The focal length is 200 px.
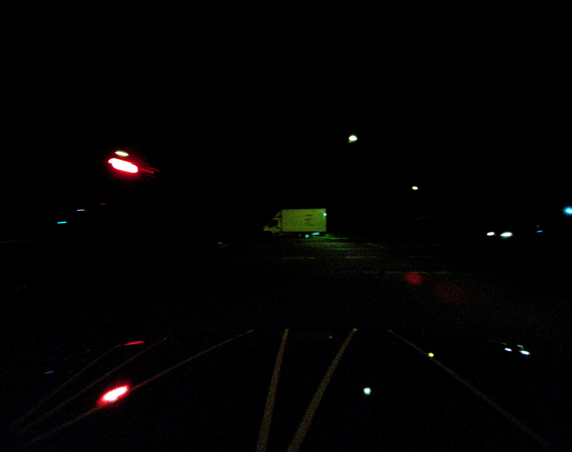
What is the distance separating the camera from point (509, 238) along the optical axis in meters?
14.3

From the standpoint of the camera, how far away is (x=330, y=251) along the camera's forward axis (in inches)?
436

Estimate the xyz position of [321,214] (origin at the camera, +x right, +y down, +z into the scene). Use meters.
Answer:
(3.46, -1.38, 20.04)

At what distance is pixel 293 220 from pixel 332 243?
7.32 m

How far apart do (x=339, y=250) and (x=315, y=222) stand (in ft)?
29.3

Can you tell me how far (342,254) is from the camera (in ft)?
33.1

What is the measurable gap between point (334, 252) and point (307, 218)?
9.66m

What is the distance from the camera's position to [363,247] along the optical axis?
492 inches

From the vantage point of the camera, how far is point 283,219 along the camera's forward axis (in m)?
20.4

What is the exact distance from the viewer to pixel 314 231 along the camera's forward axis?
20.7 meters

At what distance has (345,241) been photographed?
1621 cm

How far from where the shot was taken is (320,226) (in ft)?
66.1

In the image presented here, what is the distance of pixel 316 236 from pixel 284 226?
11.4ft

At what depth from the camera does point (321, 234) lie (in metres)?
21.4

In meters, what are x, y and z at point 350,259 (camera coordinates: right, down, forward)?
(2.84, 1.39, 9.02)

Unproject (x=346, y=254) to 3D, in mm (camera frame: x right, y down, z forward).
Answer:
(3049, 1329, 10293)
